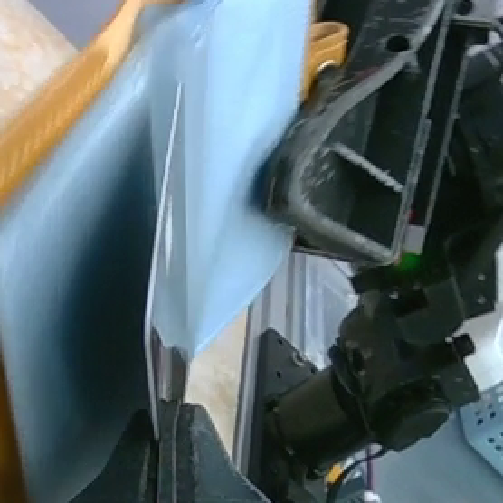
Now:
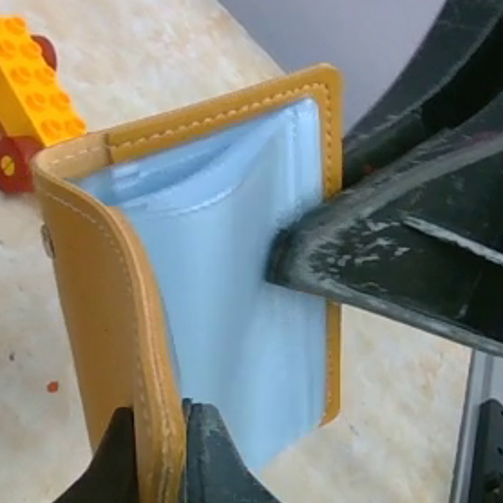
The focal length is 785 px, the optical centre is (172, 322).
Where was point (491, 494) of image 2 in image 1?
[271, 413]
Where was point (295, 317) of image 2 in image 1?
moved
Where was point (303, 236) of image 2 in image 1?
moved
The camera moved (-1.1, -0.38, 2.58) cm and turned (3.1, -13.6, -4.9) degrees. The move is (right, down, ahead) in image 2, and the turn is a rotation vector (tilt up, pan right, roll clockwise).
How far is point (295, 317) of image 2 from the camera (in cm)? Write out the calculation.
Match in image 1: it moved, so can't triangulate
Depth by eye ≈ 19.3 cm
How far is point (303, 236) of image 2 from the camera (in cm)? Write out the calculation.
Match in image 1: it moved, so can't triangulate
Depth by eye ≈ 17.5 cm
